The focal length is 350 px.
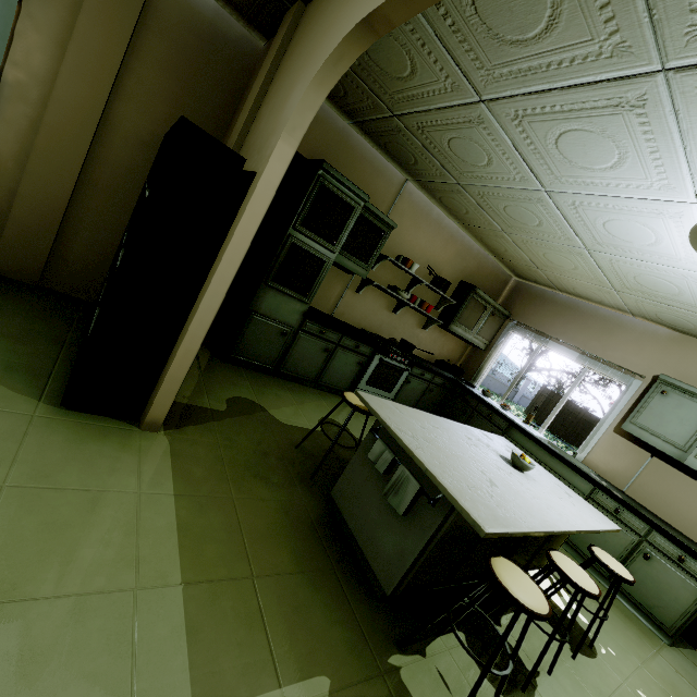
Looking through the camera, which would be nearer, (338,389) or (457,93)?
(457,93)

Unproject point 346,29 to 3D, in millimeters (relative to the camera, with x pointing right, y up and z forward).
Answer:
(-7, 1393, 1524)

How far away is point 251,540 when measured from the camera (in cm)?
182

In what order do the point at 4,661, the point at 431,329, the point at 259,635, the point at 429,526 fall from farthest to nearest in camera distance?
the point at 431,329 → the point at 429,526 → the point at 259,635 → the point at 4,661

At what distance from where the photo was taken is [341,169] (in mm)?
3891

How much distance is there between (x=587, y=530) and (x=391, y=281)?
3499mm

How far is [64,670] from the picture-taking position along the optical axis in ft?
3.44

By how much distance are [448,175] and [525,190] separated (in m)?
0.87

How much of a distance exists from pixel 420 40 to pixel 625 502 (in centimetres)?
450

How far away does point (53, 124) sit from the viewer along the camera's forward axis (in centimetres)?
269

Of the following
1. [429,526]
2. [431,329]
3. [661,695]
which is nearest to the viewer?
[429,526]

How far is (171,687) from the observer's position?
114 cm

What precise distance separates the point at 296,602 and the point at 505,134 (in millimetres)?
3105

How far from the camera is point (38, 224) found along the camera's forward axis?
2.90 meters

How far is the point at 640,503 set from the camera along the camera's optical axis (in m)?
3.97

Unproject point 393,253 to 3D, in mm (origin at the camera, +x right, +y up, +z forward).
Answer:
(607, 1281, 4684)

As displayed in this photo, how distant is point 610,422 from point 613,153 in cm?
361

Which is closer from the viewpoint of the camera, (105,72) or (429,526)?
(429,526)

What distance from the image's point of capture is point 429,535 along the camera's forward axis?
5.69ft

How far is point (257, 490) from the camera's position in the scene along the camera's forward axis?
219 cm

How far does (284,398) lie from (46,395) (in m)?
2.01

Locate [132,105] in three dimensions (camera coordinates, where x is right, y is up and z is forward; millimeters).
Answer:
(-1789, 2015, 2885)

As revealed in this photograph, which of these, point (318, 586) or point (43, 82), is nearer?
point (318, 586)
